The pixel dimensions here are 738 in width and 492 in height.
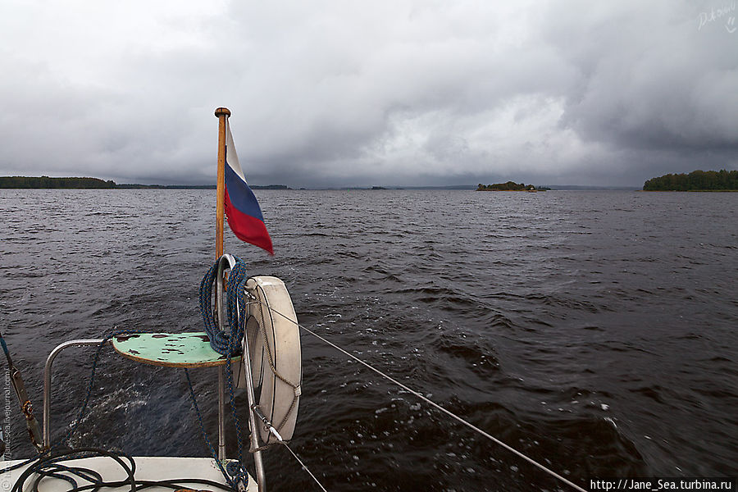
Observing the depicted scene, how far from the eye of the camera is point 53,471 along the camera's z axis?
99.7 inches

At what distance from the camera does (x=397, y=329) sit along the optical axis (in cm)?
831

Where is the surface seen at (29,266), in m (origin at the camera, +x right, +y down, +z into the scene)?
(-13.87, 0.82, 14.34)

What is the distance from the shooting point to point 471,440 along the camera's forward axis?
4656 millimetres

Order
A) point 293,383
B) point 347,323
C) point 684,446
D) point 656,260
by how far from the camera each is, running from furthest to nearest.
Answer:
point 656,260 > point 347,323 > point 684,446 > point 293,383

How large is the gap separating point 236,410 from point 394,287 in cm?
709

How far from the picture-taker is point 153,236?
2308 centimetres

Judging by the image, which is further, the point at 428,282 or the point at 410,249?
the point at 410,249

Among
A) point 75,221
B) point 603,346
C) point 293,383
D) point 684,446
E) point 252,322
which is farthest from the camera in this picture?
point 75,221

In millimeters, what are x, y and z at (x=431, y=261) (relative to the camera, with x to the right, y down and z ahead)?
(2895, 700, 16188)

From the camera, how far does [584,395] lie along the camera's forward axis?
5.52 meters

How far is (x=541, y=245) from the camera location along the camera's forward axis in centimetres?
2028

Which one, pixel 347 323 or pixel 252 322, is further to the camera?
pixel 347 323

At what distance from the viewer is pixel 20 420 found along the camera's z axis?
5.05 metres

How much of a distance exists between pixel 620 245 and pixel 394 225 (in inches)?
685

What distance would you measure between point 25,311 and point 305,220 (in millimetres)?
25897

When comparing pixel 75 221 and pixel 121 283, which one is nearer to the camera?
pixel 121 283

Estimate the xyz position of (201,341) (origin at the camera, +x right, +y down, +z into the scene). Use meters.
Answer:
(-1.74, 0.99, 3.65)

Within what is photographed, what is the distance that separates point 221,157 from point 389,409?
167 inches

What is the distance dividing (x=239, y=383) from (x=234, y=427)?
4.79 ft

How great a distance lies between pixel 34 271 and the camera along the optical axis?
13398 mm

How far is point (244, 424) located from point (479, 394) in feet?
11.9

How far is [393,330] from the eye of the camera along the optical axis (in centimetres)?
827
